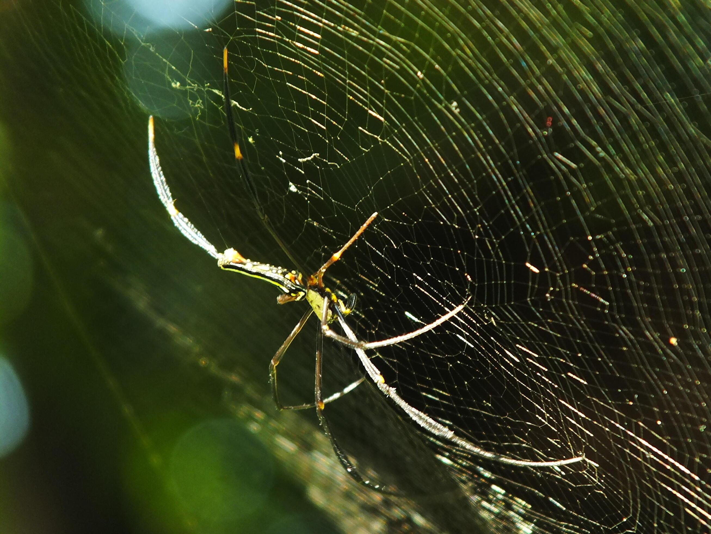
[INFO] camera depth of the spider at pixel (322, 311): 129 millimeters.
